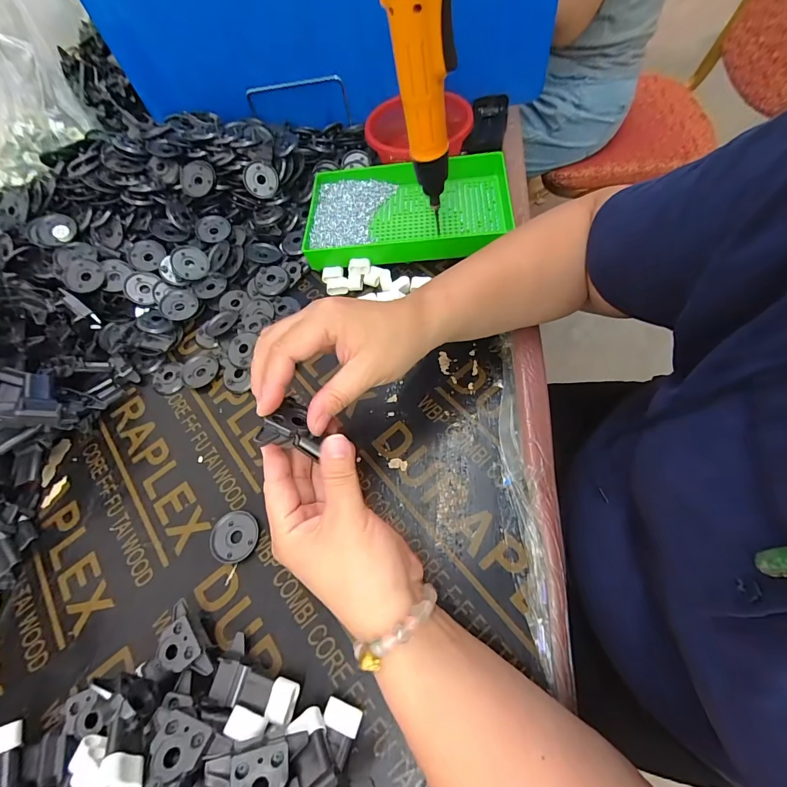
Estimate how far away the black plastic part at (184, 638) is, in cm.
30.1
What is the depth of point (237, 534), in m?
0.344
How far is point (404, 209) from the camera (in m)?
0.468
